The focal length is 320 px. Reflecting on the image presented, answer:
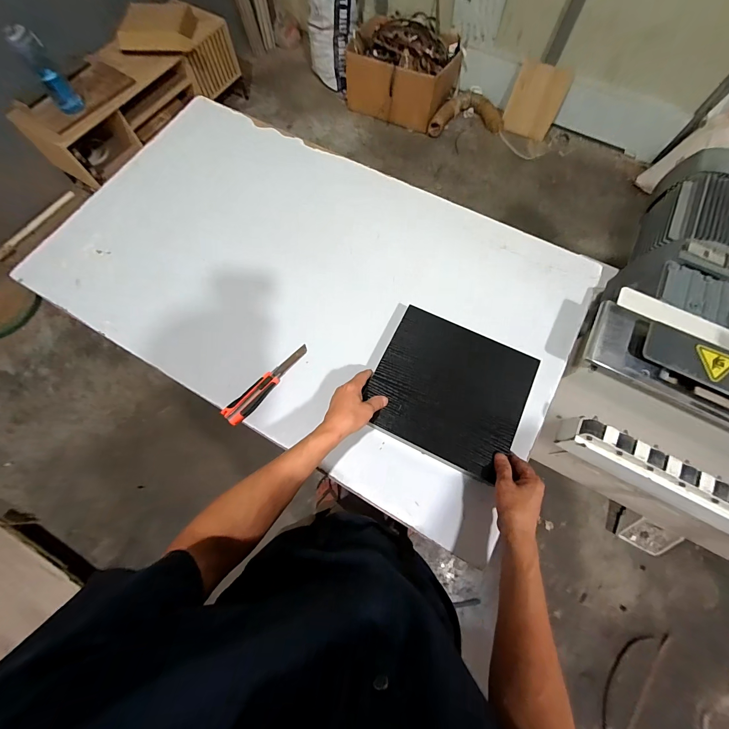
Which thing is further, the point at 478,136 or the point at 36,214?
the point at 478,136

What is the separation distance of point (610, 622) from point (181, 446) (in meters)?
2.04

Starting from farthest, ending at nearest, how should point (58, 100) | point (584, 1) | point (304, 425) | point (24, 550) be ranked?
point (584, 1)
point (58, 100)
point (24, 550)
point (304, 425)

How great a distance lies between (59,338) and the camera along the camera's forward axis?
1661 millimetres

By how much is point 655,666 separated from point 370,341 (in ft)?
6.01

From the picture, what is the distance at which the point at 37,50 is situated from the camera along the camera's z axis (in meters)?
1.43

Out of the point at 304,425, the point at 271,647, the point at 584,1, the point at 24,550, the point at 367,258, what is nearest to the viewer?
the point at 271,647

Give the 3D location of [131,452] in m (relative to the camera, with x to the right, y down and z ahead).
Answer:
(-1.134, 0.431, 1.563)

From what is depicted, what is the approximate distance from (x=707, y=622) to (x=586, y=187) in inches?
92.47

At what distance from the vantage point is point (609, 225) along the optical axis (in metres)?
2.02

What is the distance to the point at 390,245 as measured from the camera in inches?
29.82

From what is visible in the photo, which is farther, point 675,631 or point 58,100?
point 58,100

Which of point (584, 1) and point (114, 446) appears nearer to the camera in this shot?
point (114, 446)

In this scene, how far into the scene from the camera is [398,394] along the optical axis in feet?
1.96

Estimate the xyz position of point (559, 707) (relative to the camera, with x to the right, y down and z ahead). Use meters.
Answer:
(0.217, 0.382, 0.357)

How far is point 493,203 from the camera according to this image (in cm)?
205.5

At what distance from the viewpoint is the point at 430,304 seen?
75.5cm

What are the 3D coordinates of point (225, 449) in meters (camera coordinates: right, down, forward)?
(-0.660, 0.404, 1.522)

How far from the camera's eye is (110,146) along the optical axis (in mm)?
1853

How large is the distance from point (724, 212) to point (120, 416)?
2.33 m

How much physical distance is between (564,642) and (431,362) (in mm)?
1534

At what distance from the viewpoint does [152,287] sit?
2.529 feet

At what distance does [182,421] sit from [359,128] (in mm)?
2163
